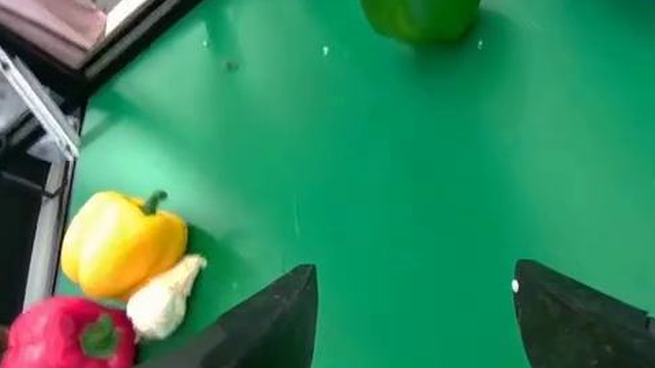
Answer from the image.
Sliding the tiny red pepper near (73, 334) straight sideways out of the frame, which way is the longer trip, right or left? right
Is a right pan the correct fix for the tiny red pepper near (73, 334) being off-centre? no
